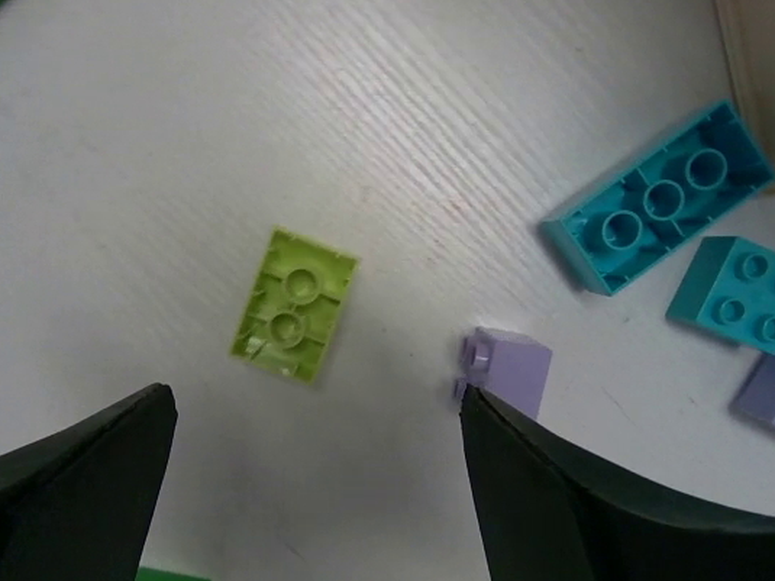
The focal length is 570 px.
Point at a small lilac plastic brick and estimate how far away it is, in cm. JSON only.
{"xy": [506, 364], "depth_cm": 18.5}
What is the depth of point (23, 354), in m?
0.22
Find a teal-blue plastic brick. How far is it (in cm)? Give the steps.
Position in the image: (698, 171)
Opposite edges: (633, 162), (688, 240)
Apparent span = √((688 - 633)² + (240 - 162)²) = 95 px
Physical span ≈ 3.2 cm
Distance = focal length · physical span / apparent span = 570 · 3.2 / 95 = 19.2 cm
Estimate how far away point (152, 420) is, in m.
0.13
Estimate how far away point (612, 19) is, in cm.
19.5
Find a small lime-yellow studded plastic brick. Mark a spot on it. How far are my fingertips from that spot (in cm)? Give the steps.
Where the fingertips would meet: pixel (316, 399), depth ≈ 14.9 cm
Small lime-yellow studded plastic brick: pixel (293, 309), depth ≈ 19.5 cm
Ahead = object depth - fingertip depth = 19.5 - 14.9 = 4.6 cm
Right of the fingertips ≈ -1.0 cm
Down from the fingertips ≈ -2.6 cm
Straight-line distance = √(ahead² + right² + down²) = √(4.6² + (-1.0)² + (-2.6)²) = 5.4 cm
